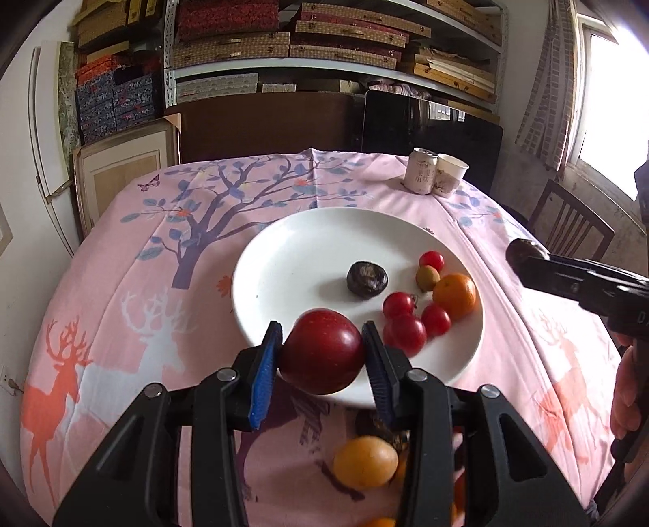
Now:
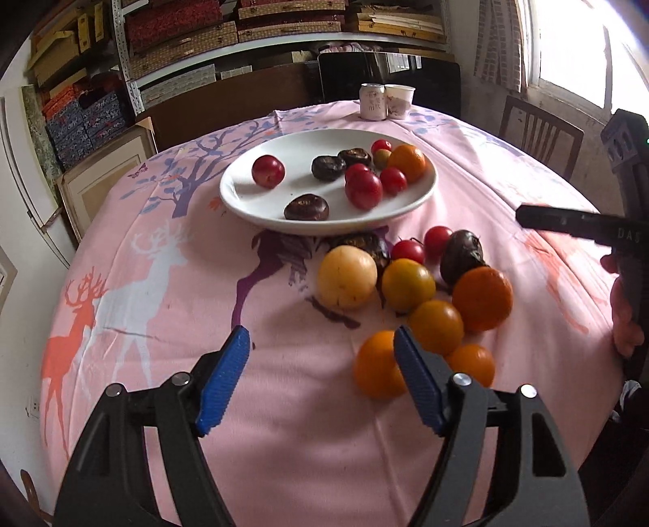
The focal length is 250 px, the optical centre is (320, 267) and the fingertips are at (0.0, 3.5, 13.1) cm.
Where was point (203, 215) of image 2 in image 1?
[208, 300]
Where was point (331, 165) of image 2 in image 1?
[371, 281]
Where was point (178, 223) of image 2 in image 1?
[178, 298]
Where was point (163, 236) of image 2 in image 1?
[158, 312]
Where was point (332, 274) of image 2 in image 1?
[354, 470]
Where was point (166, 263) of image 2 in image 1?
[159, 359]
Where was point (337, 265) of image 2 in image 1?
[361, 460]
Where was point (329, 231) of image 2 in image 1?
[354, 405]
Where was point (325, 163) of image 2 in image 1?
[365, 276]
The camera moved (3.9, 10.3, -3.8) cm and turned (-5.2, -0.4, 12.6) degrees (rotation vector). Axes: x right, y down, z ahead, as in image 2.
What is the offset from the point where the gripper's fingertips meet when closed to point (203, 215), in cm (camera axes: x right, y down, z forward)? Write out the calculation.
In image 1: (208, 300)
Lens distortion: too large to triangulate
Estimated depth ≈ 28.6 cm
Right of the camera ≈ -14.8 cm
Down from the camera ≈ -6.5 cm
Offset = (right, down, depth) - fingertips = (-14.8, -6.5, 28.6) - (0.0, 3.5, 13.1) = (-14.8, -10.0, 15.5) cm
Is that point where the fingertips would close? no
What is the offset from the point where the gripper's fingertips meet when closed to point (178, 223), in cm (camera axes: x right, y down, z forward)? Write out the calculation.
In image 1: (178, 298)
Lens distortion: too large to triangulate
Estimated depth ≈ 28.2 cm
Right of the camera ≈ -18.5 cm
Down from the camera ≈ -5.7 cm
Offset = (right, down, depth) - fingertips = (-18.5, -5.7, 28.2) - (0.0, 3.5, 13.1) = (-18.5, -9.2, 15.1) cm
Is that point where the fingertips would close? no
